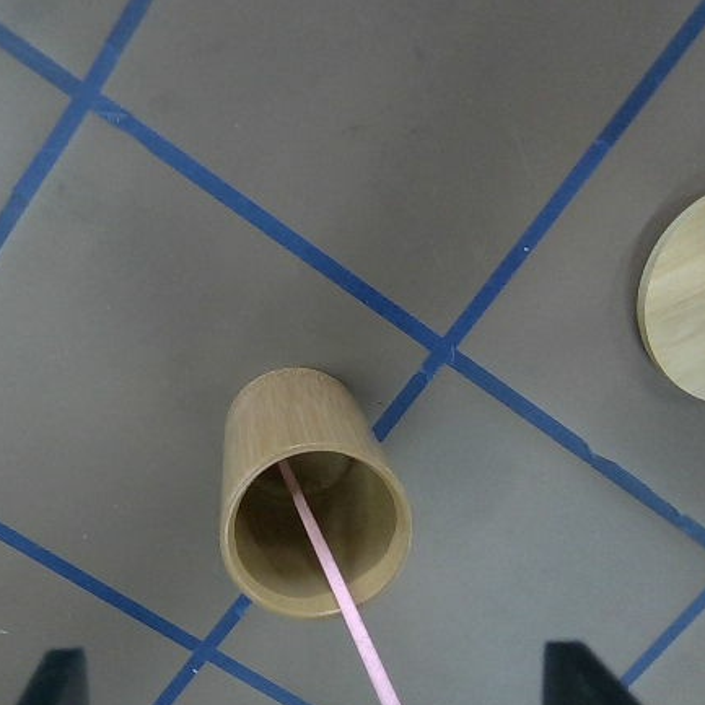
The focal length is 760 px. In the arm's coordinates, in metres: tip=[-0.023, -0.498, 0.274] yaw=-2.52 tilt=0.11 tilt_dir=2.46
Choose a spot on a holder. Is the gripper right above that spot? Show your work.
Holder: at (284, 412)
Where the gripper would land: (271, 444)
Gap right in the image: about 0.008 m
Gap up in the image: about 0.006 m
Image right, in the arm's axes = (cos(yaw), sin(yaw)) = (cos(-2.52), sin(-2.52)) = (-0.813, -0.582)
Image up, in the arm's axes = (-sin(yaw), cos(yaw)) = (0.582, -0.813)
Move = gap right * image right + gap up * image up = 0.008 * (-0.813, -0.582) + 0.006 * (0.582, -0.813) = (-0.003, -0.010) m
Target = tip + move = (-0.023, -0.498) + (-0.003, -0.010) = (-0.026, -0.508) m
Distance to move = sqrt((-0.003)^2 + (-0.010)^2) = 0.010 m
Lined up (within 0.02 m)? 0.010 < 0.02, so yes
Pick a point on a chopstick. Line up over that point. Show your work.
Chopstick: at (370, 658)
Where the gripper would land: (271, 444)
Gap right in the image: about 0.036 m
Gap up in the image: about -0.077 m
Image right, in the arm's axes = (cos(yaw), sin(yaw)) = (cos(-2.52), sin(-2.52)) = (-0.813, -0.582)
Image up, in the arm's axes = (-sin(yaw), cos(yaw)) = (0.582, -0.813)
Move = gap right * image right + gap up * image up = 0.036 * (-0.813, -0.582) + (-0.077) * (0.582, -0.813) = (-0.074, 0.042) m
Target = tip + move = (-0.023, -0.498) + (-0.074, 0.042) = (-0.097, -0.456) m
Distance to move = sqrt((-0.074)^2 + 0.042^2) = 0.085 m
Lined up before moving (within 0.02 m)? 0.085 >= 0.02, so no
